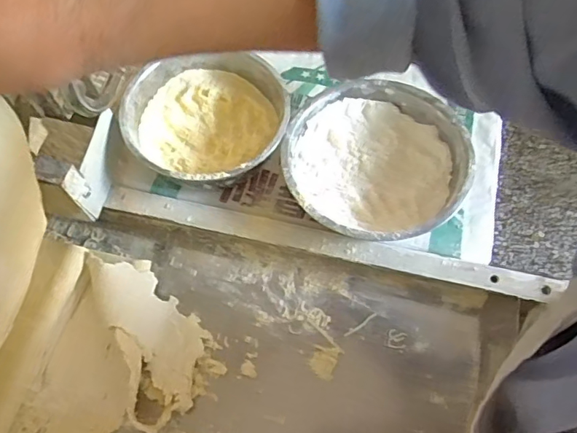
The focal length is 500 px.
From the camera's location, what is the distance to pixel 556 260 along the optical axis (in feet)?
4.150

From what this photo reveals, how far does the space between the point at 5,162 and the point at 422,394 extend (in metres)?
0.519

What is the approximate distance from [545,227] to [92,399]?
1172mm

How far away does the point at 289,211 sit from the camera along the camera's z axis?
2.257 feet

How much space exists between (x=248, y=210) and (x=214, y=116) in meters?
0.163

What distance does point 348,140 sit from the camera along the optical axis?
71.7cm

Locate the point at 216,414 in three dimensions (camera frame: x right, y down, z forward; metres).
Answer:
(-0.089, 0.244, 0.611)

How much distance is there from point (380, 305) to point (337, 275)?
0.231ft

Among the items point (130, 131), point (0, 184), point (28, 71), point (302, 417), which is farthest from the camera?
point (130, 131)

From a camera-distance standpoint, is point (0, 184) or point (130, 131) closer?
point (0, 184)

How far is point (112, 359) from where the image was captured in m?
0.638

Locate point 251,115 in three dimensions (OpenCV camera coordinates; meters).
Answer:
(-0.055, -0.151, 0.742)

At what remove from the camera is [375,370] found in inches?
24.73

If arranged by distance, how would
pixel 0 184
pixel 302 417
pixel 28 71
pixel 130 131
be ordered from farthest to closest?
pixel 130 131 → pixel 302 417 → pixel 0 184 → pixel 28 71

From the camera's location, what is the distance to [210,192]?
0.692m

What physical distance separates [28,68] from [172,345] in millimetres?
467

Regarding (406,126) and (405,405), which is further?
(406,126)

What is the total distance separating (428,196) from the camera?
26.20 inches

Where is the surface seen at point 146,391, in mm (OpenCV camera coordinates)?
(-180, 220, 626)

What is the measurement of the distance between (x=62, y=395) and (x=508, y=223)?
1.132m

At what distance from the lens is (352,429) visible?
59.9 centimetres

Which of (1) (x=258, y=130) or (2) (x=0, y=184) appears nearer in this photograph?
(2) (x=0, y=184)

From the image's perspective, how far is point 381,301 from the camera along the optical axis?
667mm
